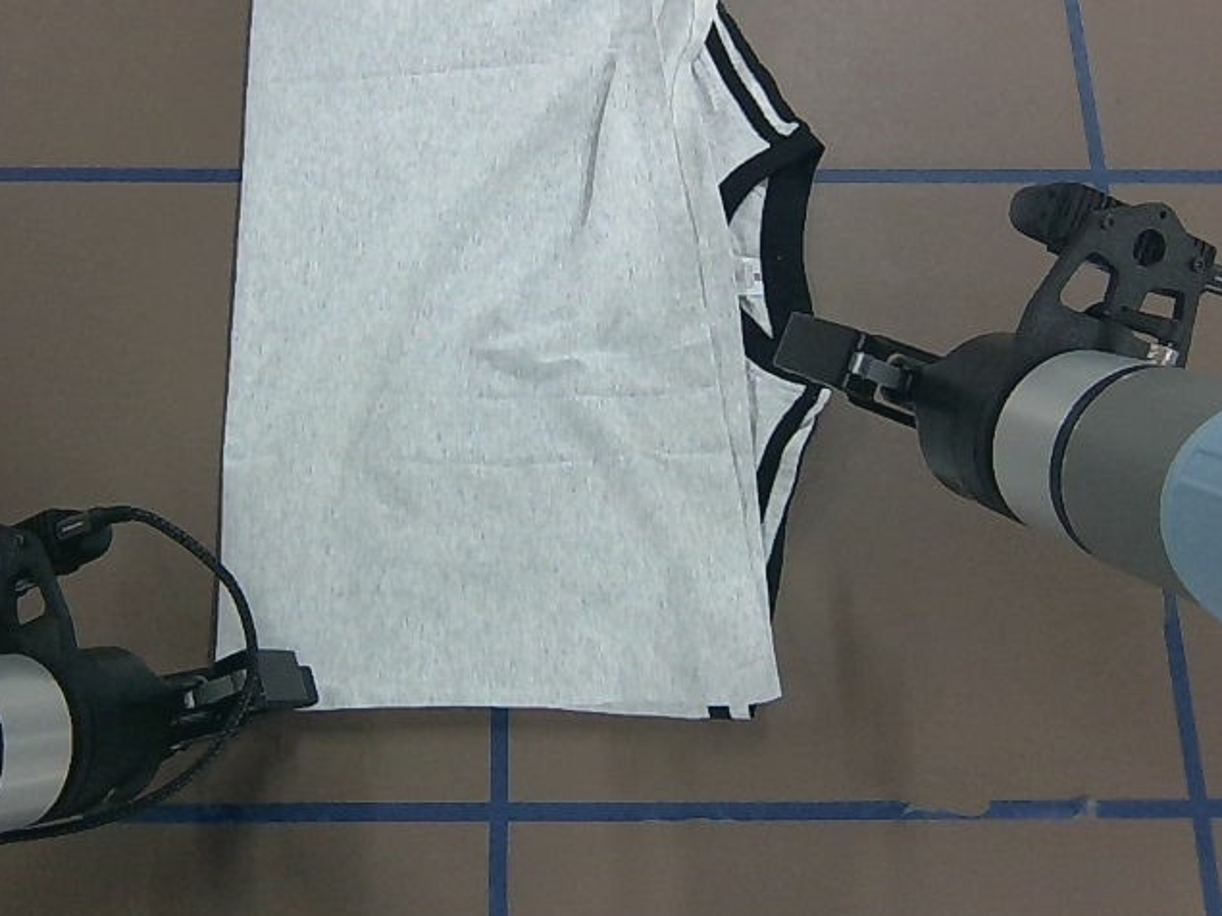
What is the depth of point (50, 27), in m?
0.93
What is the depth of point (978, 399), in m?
0.54
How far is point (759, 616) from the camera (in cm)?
77.6
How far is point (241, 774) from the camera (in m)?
0.76
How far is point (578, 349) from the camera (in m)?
0.84
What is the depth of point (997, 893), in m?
0.74
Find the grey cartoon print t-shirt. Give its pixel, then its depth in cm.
(510, 435), 82.7 cm
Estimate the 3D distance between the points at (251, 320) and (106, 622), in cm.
20.1
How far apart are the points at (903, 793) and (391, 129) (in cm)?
52.1
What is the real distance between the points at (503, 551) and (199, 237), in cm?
29.3
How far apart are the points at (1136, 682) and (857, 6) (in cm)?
48.0
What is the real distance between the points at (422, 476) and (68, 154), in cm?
32.9
